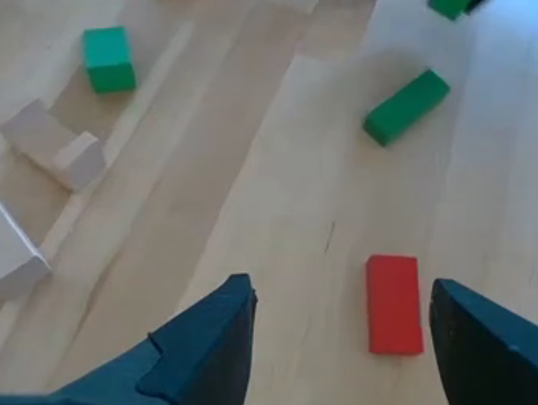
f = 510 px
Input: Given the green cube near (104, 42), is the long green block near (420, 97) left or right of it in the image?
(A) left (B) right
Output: B
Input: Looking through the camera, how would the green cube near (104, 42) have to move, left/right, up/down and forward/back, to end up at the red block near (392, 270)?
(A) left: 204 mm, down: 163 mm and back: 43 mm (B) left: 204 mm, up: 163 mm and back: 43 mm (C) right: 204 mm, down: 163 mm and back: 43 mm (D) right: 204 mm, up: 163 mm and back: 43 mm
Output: C
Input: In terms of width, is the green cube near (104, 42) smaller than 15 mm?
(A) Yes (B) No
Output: B
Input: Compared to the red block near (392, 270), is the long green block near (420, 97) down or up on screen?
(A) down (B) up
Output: B
